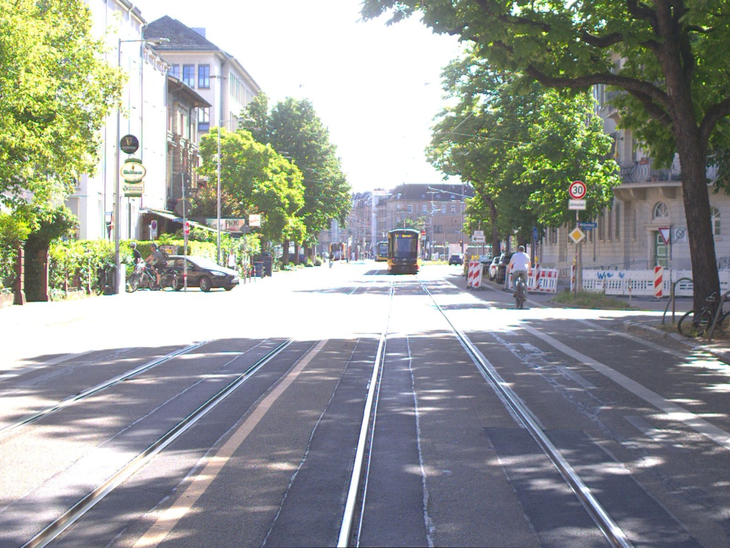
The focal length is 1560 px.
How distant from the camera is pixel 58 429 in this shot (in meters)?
13.3

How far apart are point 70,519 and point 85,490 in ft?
3.02

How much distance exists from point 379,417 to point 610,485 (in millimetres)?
4299

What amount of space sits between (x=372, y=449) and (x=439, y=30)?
21369 millimetres

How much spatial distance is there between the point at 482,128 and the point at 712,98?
4332cm

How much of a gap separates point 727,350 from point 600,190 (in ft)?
82.6

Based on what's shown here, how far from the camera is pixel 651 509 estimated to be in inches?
374

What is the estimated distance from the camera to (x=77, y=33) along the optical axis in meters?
33.2

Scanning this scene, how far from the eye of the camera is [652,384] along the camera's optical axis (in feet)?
62.1

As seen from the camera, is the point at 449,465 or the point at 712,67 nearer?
the point at 449,465

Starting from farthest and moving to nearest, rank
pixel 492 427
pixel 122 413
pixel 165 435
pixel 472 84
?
pixel 472 84 > pixel 122 413 > pixel 492 427 > pixel 165 435

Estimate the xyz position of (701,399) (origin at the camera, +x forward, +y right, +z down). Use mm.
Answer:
(16975, 3663, 1358)

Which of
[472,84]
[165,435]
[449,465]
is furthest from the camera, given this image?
[472,84]

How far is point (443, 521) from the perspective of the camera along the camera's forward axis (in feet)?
29.9

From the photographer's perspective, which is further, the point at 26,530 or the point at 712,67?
the point at 712,67

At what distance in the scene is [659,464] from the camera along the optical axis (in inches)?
458

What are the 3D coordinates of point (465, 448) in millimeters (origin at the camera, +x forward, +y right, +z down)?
(12322, 794, 1365)

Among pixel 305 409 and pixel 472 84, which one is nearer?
pixel 305 409

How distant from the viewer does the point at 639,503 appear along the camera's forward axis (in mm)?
9677

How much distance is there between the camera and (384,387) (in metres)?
17.9

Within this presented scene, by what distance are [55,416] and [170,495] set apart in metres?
5.09

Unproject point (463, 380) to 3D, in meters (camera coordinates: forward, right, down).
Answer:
(19.14, 1.20, 1.30)

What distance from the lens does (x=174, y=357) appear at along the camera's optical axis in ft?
73.3
